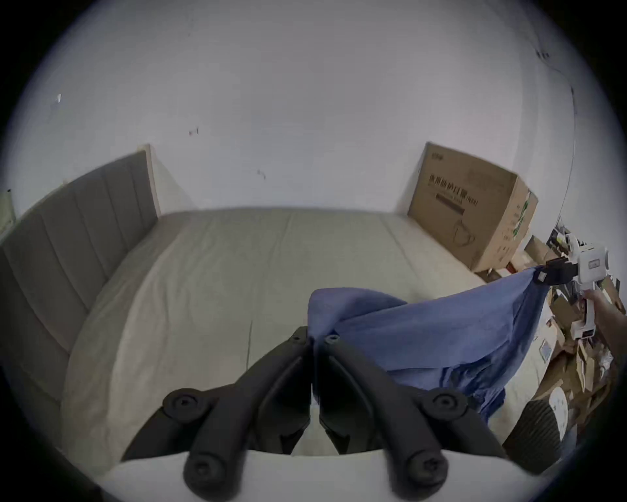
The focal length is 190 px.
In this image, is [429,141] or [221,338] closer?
[221,338]

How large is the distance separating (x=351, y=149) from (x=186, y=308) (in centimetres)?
94.0

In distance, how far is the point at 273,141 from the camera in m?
0.74

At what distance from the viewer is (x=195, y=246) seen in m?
0.58

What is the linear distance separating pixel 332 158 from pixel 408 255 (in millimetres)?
576

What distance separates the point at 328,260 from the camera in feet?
1.98

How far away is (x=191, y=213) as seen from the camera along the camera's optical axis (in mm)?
792

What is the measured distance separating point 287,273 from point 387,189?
2.685 feet

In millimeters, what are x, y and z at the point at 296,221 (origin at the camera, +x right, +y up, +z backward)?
(-78, 136, -816)

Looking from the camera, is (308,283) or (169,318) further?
(308,283)

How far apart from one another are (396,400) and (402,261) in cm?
68.1

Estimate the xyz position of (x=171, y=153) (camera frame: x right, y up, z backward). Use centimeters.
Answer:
(-67.7, 46.9, -62.8)

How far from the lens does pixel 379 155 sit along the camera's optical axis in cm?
86.9

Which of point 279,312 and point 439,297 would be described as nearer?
point 279,312

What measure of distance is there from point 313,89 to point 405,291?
898 millimetres

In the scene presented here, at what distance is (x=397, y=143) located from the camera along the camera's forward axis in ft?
2.77

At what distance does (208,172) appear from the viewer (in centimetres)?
73.9

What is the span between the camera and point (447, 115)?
745mm

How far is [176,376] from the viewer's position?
241 mm

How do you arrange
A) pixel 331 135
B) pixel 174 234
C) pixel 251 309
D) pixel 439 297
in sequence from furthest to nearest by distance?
pixel 331 135, pixel 174 234, pixel 439 297, pixel 251 309

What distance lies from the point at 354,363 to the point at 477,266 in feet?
3.04

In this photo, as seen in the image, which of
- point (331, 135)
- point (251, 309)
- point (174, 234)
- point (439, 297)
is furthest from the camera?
point (331, 135)

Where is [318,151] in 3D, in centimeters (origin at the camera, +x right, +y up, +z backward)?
(2.4, 48.2, -80.6)
